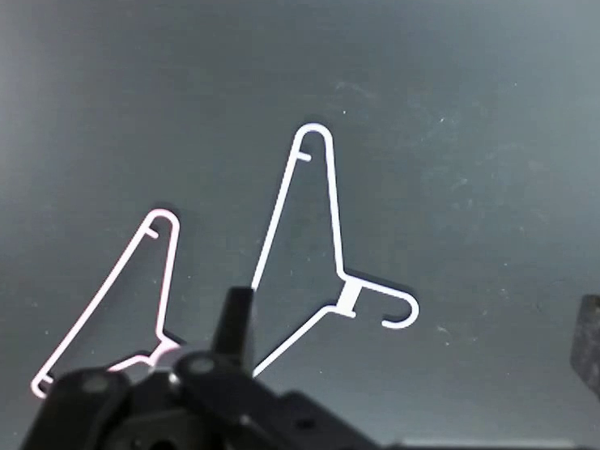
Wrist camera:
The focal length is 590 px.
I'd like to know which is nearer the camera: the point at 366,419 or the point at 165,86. the point at 165,86
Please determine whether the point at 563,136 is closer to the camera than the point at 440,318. yes
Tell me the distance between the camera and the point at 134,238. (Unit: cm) 71.2 centimetres
